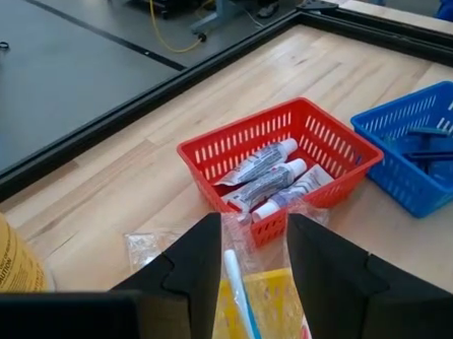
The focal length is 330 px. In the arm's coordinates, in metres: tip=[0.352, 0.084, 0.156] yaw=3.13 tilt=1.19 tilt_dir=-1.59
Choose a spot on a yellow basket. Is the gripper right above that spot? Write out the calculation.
Yellow basket: at (271, 292)
Going straight down, the gripper lands: below the image
Error right in the image: about 0.020 m
Error up in the image: about 0.031 m
Image right, in the arm's axes = (cos(yaw), sin(yaw)) = (cos(3.13), sin(3.13)) = (-1.000, 0.012)
Image up, in the arm's axes = (-sin(yaw), cos(yaw)) = (-0.012, -1.000)
Move = error right * image right + error up * image up = 0.020 * (-1.000, 0.012) + 0.031 * (-0.012, -1.000) = (-0.020, -0.031) m
Target = tip + move = (0.352, 0.084) + (-0.020, -0.031) = (0.332, 0.053) m
Distance to move = sqrt((-0.020)^2 + (-0.031)^2) = 0.037 m
Lined up (within 0.02 m)? 0.037 >= 0.02, so no
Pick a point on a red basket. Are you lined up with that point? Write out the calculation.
Red basket: at (332, 146)
Going straight down, the gripper lands: below the image
Error right in the image: about 0.097 m
Error up in the image: about 0.190 m
Image right, in the arm's axes = (cos(yaw), sin(yaw)) = (cos(3.13), sin(3.13)) = (-1.000, 0.012)
Image up, in the arm's axes = (-sin(yaw), cos(yaw)) = (-0.012, -1.000)
Move = error right * image right + error up * image up = 0.097 * (-1.000, 0.012) + 0.190 * (-0.012, -1.000) = (-0.099, -0.189) m
Target = tip + move = (0.352, 0.084) + (-0.099, -0.189) = (0.253, -0.105) m
Distance to move = sqrt((-0.099)^2 + (-0.189)^2) = 0.213 m
Lined up (within 0.02 m)? 0.213 >= 0.02, so no
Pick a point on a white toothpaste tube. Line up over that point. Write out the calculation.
White toothpaste tube: at (271, 155)
Going straight down, the gripper lands: below the image
Error right in the image: about 0.038 m
Error up in the image: about 0.189 m
Image right, in the arm's axes = (cos(yaw), sin(yaw)) = (cos(3.13), sin(3.13)) = (-1.000, 0.012)
Image up, in the arm's axes = (-sin(yaw), cos(yaw)) = (-0.012, -1.000)
Move = error right * image right + error up * image up = 0.038 * (-1.000, 0.012) + 0.189 * (-0.012, -1.000) = (-0.040, -0.189) m
Target = tip + move = (0.352, 0.084) + (-0.040, -0.189) = (0.312, -0.105) m
Distance to move = sqrt((-0.040)^2 + (-0.189)^2) = 0.193 m
Lined up before moving (within 0.02 m)? 0.193 >= 0.02, so no
